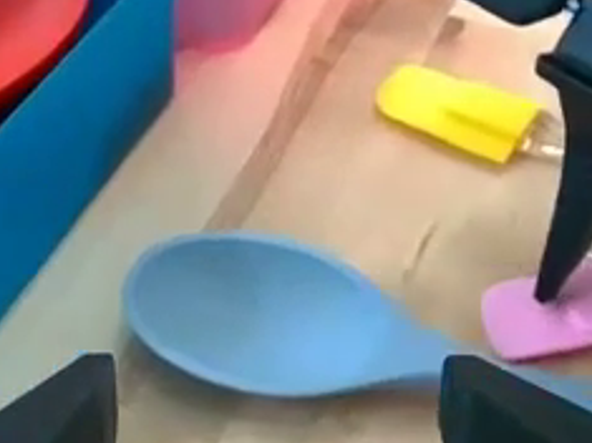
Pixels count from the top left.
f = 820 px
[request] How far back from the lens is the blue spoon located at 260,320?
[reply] 25.7 centimetres, roughly.
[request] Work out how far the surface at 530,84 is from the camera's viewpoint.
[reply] About 33.8 centimetres from the camera.
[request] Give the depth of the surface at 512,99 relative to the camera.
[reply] About 32.1 centimetres.
